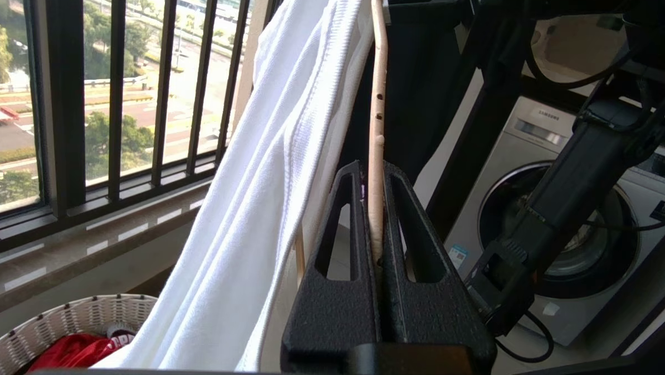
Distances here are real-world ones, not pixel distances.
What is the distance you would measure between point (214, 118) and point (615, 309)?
164.7 cm

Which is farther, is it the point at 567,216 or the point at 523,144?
the point at 523,144

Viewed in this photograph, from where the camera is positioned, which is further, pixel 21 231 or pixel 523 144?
pixel 523 144

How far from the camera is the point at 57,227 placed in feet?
2.796

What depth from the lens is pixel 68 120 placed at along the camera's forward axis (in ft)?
2.599

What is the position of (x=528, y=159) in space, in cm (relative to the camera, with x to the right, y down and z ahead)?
(71.3, -10.3, 130.3)

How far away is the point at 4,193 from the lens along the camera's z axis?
2.642 feet

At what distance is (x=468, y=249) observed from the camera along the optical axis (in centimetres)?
149.2

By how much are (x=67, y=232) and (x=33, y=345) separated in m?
0.333

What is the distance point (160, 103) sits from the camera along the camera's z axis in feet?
3.256

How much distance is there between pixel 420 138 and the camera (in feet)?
2.676

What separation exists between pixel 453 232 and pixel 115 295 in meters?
1.217

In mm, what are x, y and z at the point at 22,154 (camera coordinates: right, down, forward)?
(-691, -72, 807)

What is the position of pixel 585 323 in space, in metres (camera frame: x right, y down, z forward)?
(0.983, 0.527, 1.377)

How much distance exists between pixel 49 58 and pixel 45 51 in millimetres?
15

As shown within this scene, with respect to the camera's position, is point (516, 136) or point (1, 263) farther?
point (516, 136)

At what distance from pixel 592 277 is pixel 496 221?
37.0 centimetres

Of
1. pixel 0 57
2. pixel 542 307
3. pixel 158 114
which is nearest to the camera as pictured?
pixel 0 57

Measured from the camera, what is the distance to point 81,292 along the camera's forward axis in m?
0.882

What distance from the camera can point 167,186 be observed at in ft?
3.563

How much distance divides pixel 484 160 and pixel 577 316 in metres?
0.699

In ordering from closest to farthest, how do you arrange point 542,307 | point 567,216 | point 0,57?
point 567,216 < point 0,57 < point 542,307

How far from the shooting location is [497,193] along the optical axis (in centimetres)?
140.3
